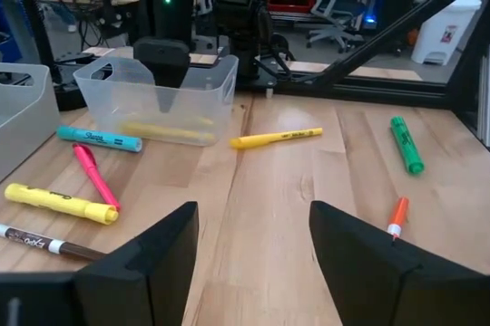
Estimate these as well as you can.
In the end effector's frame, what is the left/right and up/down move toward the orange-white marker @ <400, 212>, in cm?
The sideways and vertical offset from the gripper's axis to the orange-white marker @ <400, 212> is 15.9 centimeters right and 8.8 centimeters down.
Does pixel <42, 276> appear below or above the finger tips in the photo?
In the photo, pixel <42, 276> is below the finger tips.
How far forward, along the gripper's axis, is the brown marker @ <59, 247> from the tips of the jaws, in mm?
113 millimeters or so.
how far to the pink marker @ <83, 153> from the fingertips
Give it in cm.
The fingertips are 30.9 centimeters from the pink marker @ <83, 153>.
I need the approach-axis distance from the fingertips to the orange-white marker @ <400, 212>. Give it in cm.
16.2 centimeters from the fingertips.
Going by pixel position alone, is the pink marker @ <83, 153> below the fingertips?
Nope.
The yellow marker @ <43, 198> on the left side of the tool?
Yep
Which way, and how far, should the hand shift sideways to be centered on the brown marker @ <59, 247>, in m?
From here, 0.156 meters left.
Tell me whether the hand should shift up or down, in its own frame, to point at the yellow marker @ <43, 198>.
For pointing at the yellow marker @ <43, 198>, the required vertical shift in the gripper frame is down.
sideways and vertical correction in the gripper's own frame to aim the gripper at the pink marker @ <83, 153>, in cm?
To center the pink marker @ <83, 153> on the tool axis, the gripper moves 18.8 centimeters left and 5.1 centimeters down.
